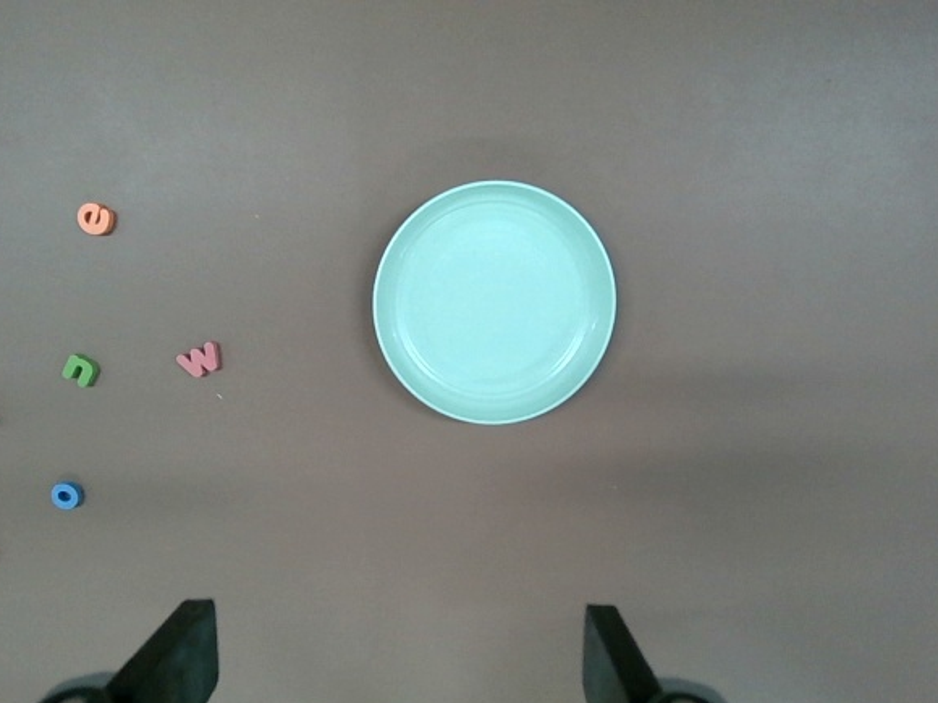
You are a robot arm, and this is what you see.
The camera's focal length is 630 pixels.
Q: Say how far the tool tip is from the blue plate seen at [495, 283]. Report lengths in cm. Number only.
A: 39.6
